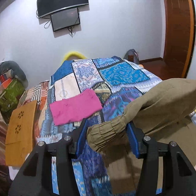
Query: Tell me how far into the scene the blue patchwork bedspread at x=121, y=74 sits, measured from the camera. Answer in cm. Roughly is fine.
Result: The blue patchwork bedspread at x=121, y=74 sits about 56 cm away.
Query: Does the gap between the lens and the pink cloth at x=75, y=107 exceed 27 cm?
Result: Yes
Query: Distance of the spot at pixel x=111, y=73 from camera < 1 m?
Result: Yes
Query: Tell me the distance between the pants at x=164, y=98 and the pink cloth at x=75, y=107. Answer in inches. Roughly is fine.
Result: Estimated: 17 in.
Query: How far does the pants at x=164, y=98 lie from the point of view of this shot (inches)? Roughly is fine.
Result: That's 4 in.
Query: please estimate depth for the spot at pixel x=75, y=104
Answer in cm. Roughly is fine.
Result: Close to 48 cm.
